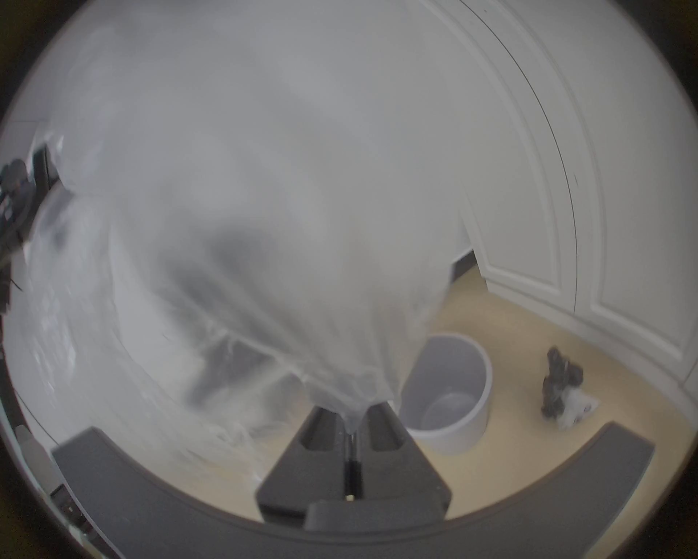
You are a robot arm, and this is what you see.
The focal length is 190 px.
Query: Can you tell if point (435, 432) is closer to the camera than point (510, 308)?
Result: Yes
Query: Tell me how far into the scene point (424, 362) sits, measured from the camera.
Result: 421 millimeters
Query: Of point (500, 340) and point (469, 269), which sits deeper in the scene?
Result: Point (469, 269)
